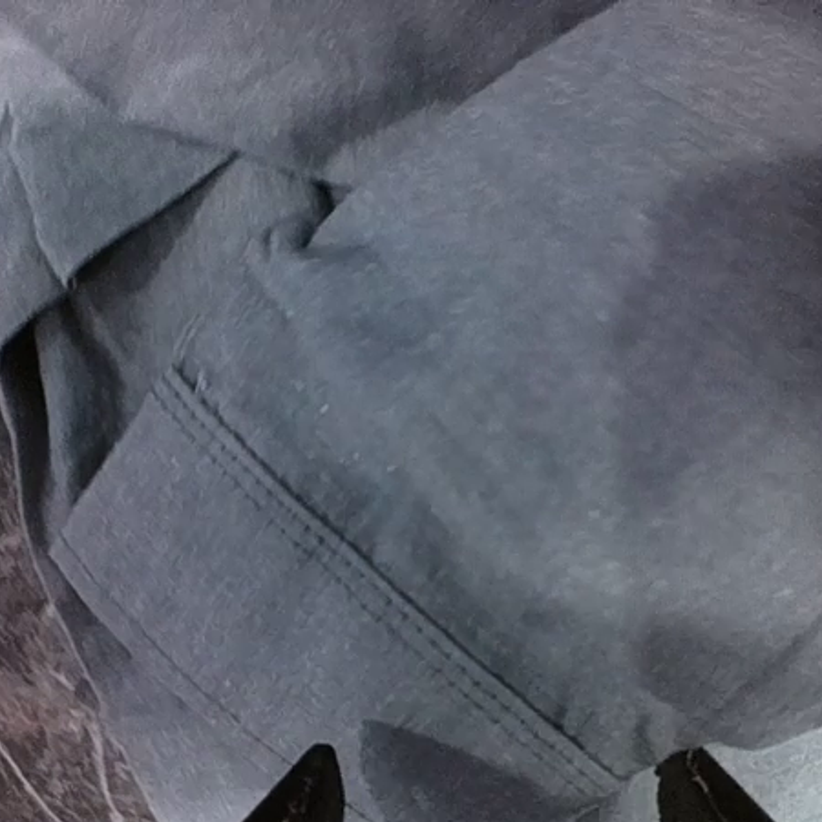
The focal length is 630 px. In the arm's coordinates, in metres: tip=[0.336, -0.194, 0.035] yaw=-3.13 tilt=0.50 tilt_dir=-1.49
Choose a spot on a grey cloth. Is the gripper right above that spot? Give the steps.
Grey cloth: at (647, 428)
Spot straight below the gripper: (504, 754)
Offset right in the picture ≈ 0.024 m
Offset up in the picture ≈ 0.056 m
Picture right, in the arm's axes = (cos(yaw), sin(yaw)) = (cos(-3.13), sin(-3.13)) = (-1.000, -0.012)
Picture up, in the arm's axes = (-sin(yaw), cos(yaw)) = (0.012, -1.000)
Move = offset right * picture right + offset up * picture up = 0.024 * (-1.000, -0.012) + 0.056 * (0.012, -1.000) = (-0.023, -0.056) m
Goal = tip + move = (0.336, -0.194) + (-0.023, -0.056) = (0.313, -0.250) m
Distance to move = sqrt((-0.023)^2 + (-0.056)^2) = 0.061 m
Lined up (within 0.02 m)? 0.061 >= 0.02, so no
